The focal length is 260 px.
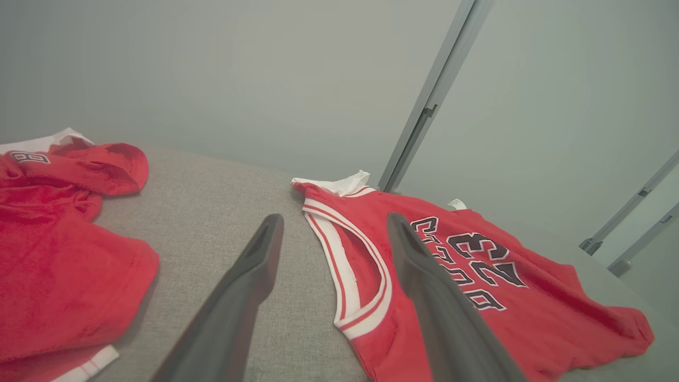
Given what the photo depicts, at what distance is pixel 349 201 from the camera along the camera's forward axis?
365mm

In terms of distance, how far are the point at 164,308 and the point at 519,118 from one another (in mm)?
882

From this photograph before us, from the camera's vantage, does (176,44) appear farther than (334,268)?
Yes

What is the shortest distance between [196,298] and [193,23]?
1.773 ft

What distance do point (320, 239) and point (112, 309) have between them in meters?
0.18

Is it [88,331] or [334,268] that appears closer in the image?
[88,331]

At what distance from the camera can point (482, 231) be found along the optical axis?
393 mm

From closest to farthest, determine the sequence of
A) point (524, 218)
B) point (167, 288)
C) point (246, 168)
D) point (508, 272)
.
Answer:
point (167, 288) < point (508, 272) < point (246, 168) < point (524, 218)

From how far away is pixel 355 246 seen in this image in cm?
28.3

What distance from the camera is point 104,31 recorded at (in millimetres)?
464

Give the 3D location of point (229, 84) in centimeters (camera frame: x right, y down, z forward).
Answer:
(-24.0, -25.4, 55.6)

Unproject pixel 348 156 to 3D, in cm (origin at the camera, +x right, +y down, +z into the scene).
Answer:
(2.3, -12.3, 70.2)

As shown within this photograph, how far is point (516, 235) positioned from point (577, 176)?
0.59m

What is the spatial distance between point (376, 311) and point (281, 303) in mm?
78

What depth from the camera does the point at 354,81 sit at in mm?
601

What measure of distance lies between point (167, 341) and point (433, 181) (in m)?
0.77

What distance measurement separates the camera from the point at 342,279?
0.800 feet

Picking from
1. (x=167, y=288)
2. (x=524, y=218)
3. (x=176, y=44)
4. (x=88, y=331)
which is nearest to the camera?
(x=88, y=331)

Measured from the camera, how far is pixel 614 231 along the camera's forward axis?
100.3 cm

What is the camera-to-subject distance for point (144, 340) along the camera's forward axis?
0.518 ft

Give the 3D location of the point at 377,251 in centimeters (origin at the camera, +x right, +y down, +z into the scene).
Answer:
(4.0, 5.3, 27.9)

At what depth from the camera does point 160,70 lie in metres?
0.52

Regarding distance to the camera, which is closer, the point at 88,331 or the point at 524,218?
the point at 88,331
